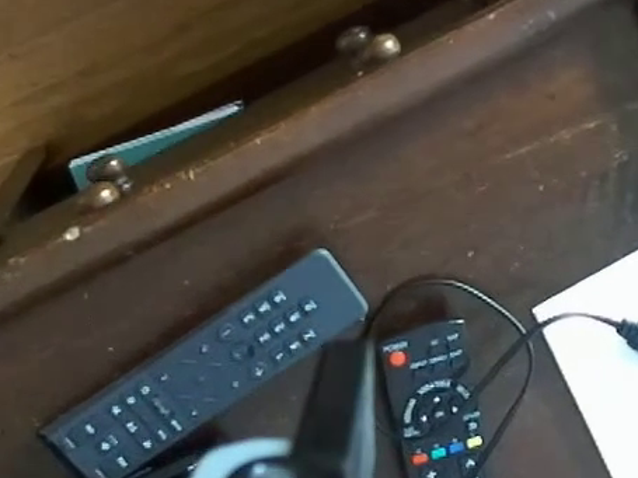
> the dark grey remote @ <303, 309> how wide
I need it in cm.
4.4 cm
> Please, the length of the dark grey remote @ <303, 309> in cm?
17.3 cm
